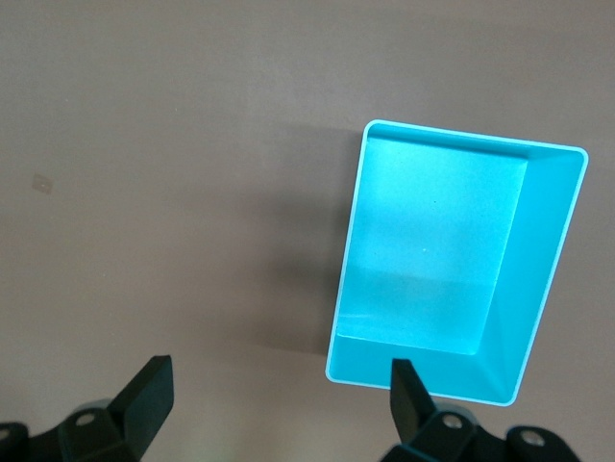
Tell me how to nudge the arm so it's aiming right at the blue box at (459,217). right 22.3 centimeters, up 4.0 centimeters
How far in front of the tool tip does the blue box sit along the gripper's pointing direction, ignoring sideways offset? ~35.7 centimeters
